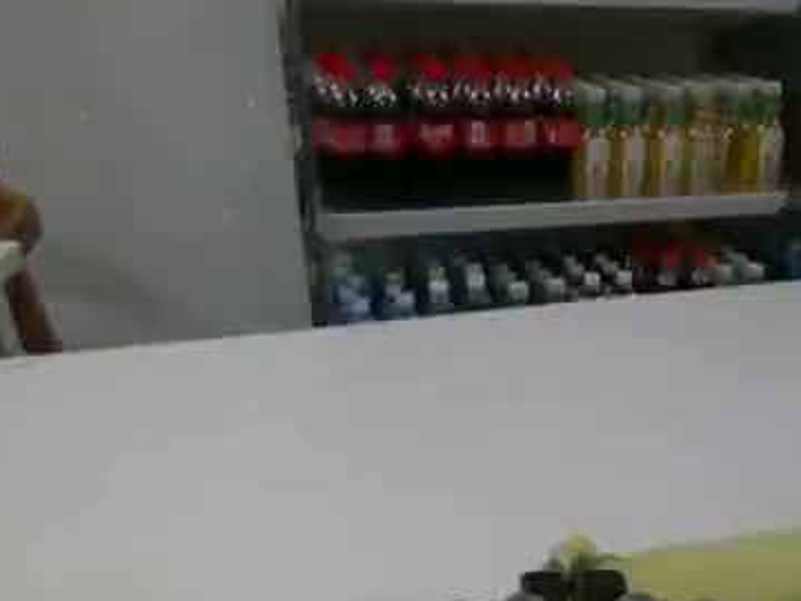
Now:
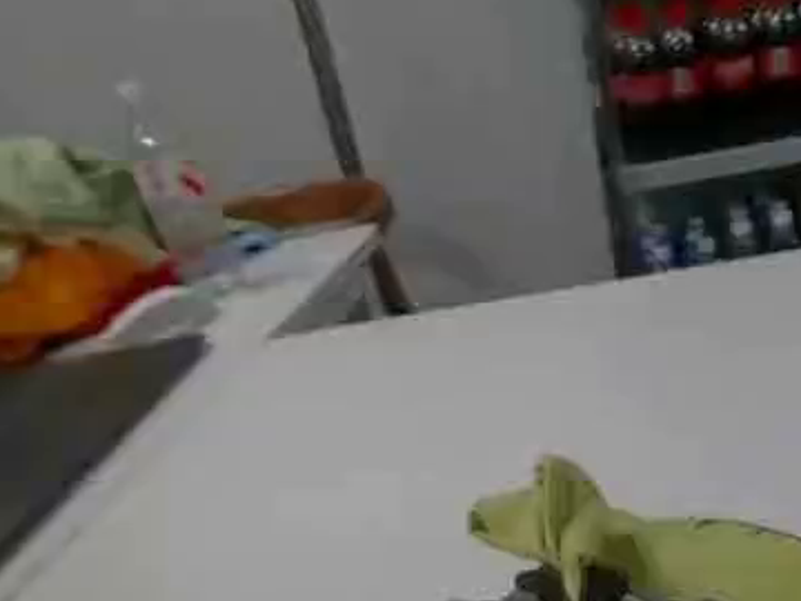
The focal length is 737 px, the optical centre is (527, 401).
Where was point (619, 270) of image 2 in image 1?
[315, 318]
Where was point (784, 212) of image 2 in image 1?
[478, 274]
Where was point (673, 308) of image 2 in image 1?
[390, 358]
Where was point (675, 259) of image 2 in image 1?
[372, 311]
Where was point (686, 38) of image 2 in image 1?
[389, 97]
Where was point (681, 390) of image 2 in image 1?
[406, 445]
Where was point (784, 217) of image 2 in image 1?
[478, 279]
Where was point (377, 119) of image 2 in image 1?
[22, 121]
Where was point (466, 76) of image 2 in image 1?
[142, 93]
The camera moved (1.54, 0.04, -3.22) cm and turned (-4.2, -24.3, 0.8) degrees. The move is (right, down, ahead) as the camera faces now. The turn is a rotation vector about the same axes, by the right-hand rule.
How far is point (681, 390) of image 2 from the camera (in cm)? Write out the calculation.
In image 1: (406, 445)
Lens distortion: small
Without the rotation = (406, 445) rotated by (4.2, 24.3, -0.8) degrees = (724, 390)
Parallax in x = 724 − 681 = 43 px
Pixels from centre = 724 − 527 = 197 px
Depth = (focal length × move right − pixels from centre × move ahead) ÷ parallax = (737 × 1.54 − 197 × (-3.22)) ÷ 43 = (1134.98 − (-634.34)) ÷ 43 = 1769.32 ÷ 43 = 41.1 cm
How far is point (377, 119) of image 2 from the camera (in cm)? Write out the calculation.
In image 1: (22, 121)
Lens distortion: small
Without the rotation = (22, 121) rotated by (4.2, 24.3, -0.8) degrees = (385, 114)
Parallax in x = 385 − 377 = 8 px, too small to triangulate
Depth ≈ 181.0 cm
